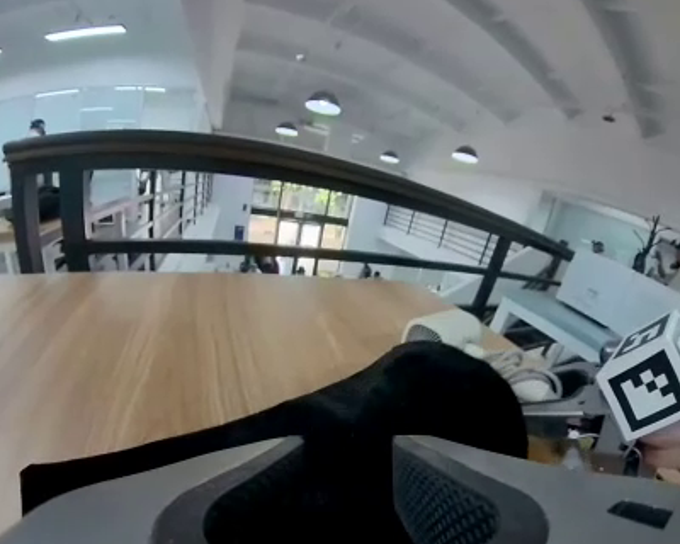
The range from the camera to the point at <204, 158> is 0.472 metres.
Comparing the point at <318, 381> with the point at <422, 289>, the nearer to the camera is the point at <318, 381>.
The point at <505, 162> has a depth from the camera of 4.717 metres.
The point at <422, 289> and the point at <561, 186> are 5.355 metres apart.
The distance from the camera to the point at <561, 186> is 3.877 metres.
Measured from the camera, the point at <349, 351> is 0.317 metres away.
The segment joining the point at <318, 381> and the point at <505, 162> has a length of 6.165 metres.
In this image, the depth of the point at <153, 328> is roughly 0.272 metres.
